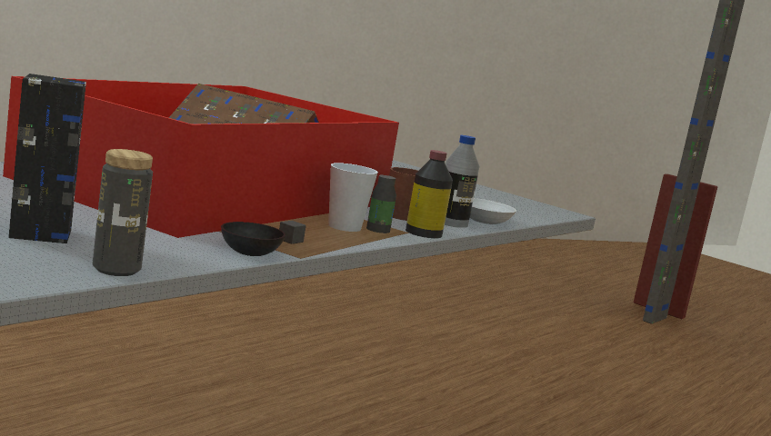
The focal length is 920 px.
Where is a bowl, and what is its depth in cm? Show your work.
Position in the image: (249, 243)
Opposite edges: (224, 238), (284, 238)
Size in the image = 284 - 224 = 60 px
True size: about 8.5 cm
Depth = focal length * true size / size in the image = 920 * 8.5 / 60 = 130.3 cm
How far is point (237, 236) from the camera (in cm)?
130.1
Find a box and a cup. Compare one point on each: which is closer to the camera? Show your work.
Box: pixel (46, 158), depth: about 120.3 cm
Cup: pixel (349, 195), depth: about 156.3 cm
Depths: 120.3 < 156.3
Closer to the camera: box
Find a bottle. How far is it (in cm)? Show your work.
Position in the image: (463, 183)
Opposite edges: (461, 227), (463, 135)
Size in the image = sqrt((463 - 461)^2 + (227 - 135)^2) = 92 px
True size: about 17.6 cm
Depth = focal length * true size / size in the image = 920 * 17.6 / 92 = 176.0 cm
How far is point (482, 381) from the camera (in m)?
2.947
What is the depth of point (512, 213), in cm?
184.5
